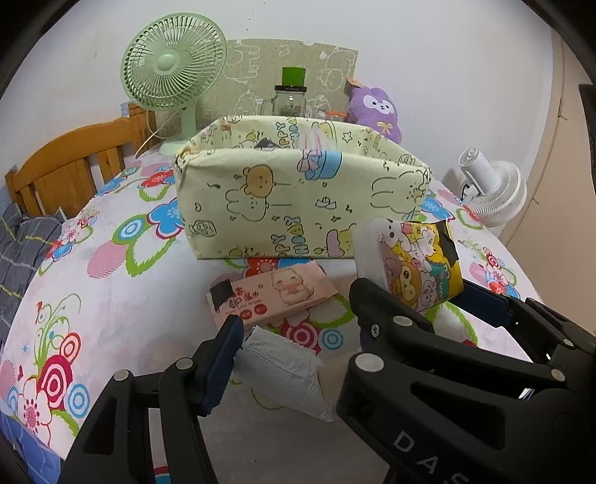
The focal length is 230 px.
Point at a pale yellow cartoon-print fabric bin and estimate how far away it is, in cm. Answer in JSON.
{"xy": [298, 201], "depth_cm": 15.6}
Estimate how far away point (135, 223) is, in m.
0.23
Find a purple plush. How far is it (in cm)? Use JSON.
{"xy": [374, 111], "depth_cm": 46.1}
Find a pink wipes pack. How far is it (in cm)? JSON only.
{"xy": [271, 293], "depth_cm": 16.3}
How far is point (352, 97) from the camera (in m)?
0.50
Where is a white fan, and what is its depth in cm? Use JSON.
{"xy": [491, 190], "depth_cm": 55.0}
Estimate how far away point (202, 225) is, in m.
0.16
